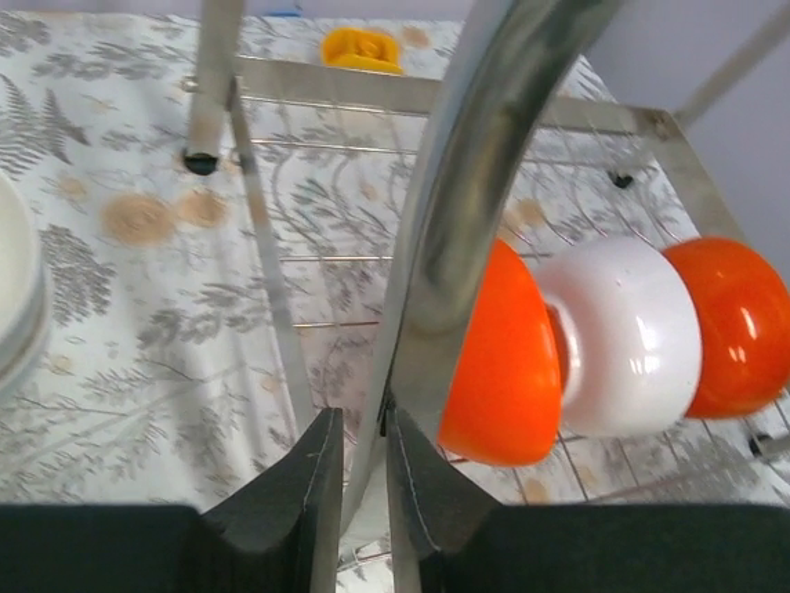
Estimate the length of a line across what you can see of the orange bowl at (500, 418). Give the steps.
Real size: about 8.1 cm
Edge pixels: (489, 463), (538, 287)
Apparent size = sqrt((538 - 489)^2 + (463 - 287)^2) = 183 px
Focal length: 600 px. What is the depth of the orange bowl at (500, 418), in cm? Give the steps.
Distance from the camera = focal length * real size / apparent size = 600 * 8.1 / 183 = 26.6 cm
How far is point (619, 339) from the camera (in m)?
0.27
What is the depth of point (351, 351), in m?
0.36
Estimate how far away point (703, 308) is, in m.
0.30
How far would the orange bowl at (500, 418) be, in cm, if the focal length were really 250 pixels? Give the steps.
Distance from the camera = focal length * real size / apparent size = 250 * 8.1 / 183 = 11.1 cm
